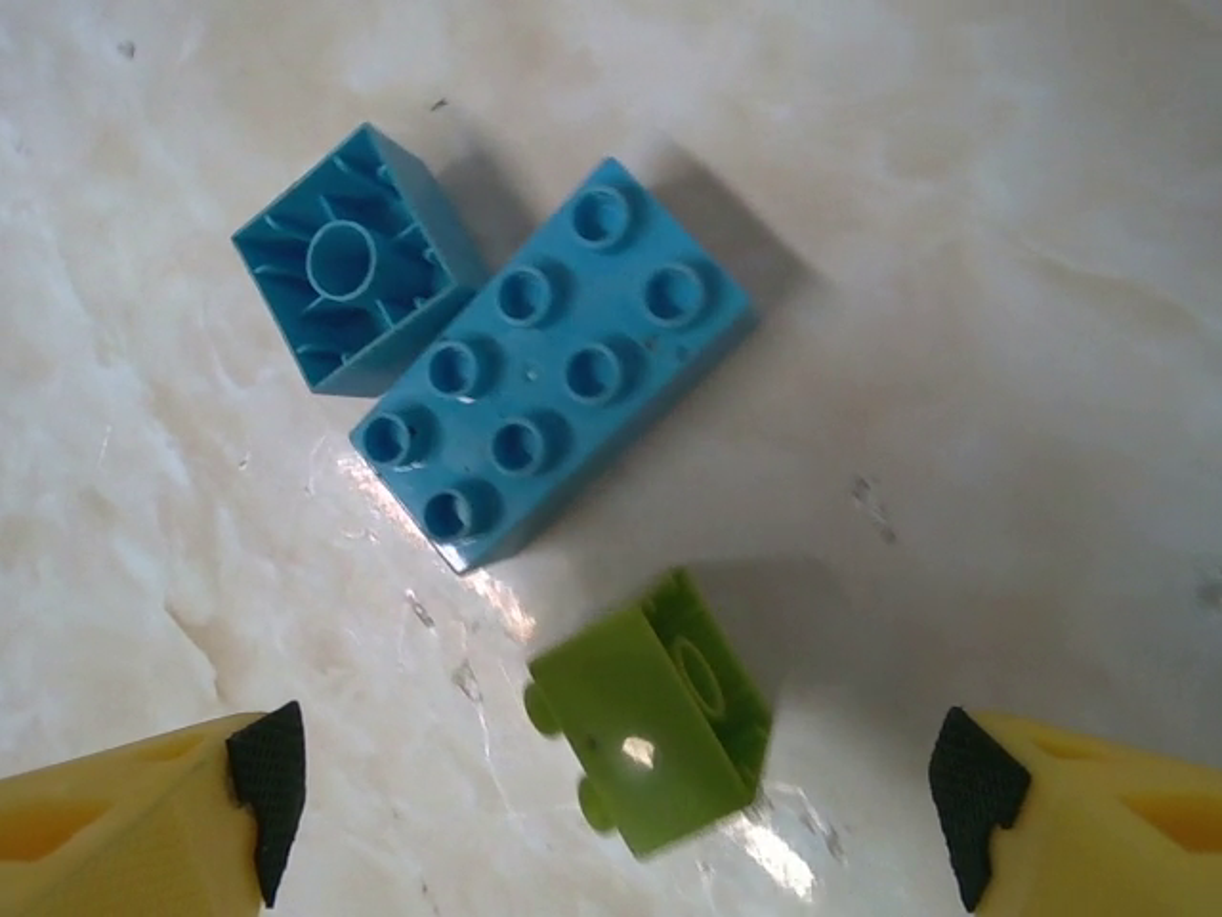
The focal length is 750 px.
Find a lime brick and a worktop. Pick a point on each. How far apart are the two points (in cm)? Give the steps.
Lime brick: at (650, 736), depth ≈ 10.1 cm
Worktop: at (1032, 287), depth ≈ 11.4 cm
Offset across the image ≈ 8.7 cm
Depth offset = 11.4 - 10.1 = 1.3 cm
Straight-line distance = √(offset across the image² + depth offset²) = √(8.7² + 1.3²) = 8.8 cm
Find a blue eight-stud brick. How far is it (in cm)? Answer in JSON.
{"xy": [554, 363], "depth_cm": 11.6}
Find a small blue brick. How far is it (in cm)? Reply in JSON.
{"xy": [354, 258], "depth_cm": 12.7}
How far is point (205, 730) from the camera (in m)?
0.085
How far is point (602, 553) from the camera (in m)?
0.135
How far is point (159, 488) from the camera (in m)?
0.163
